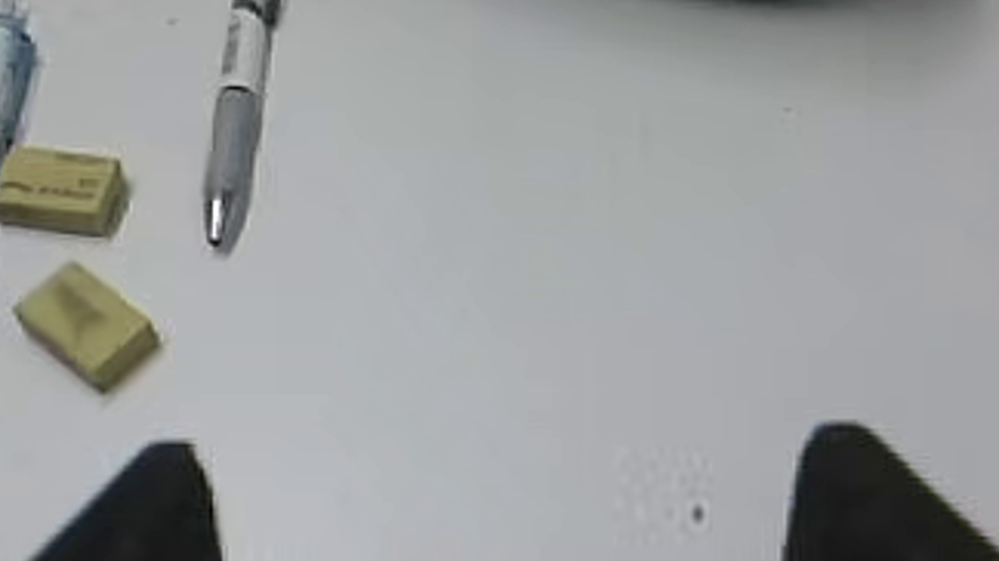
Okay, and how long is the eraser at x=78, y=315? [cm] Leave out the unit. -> 3.3
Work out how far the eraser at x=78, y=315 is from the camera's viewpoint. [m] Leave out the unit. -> 0.392
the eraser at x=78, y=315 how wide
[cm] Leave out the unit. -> 2.1
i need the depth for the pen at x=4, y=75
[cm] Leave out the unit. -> 44.5
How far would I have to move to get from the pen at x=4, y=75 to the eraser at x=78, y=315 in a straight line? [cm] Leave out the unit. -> 9.4
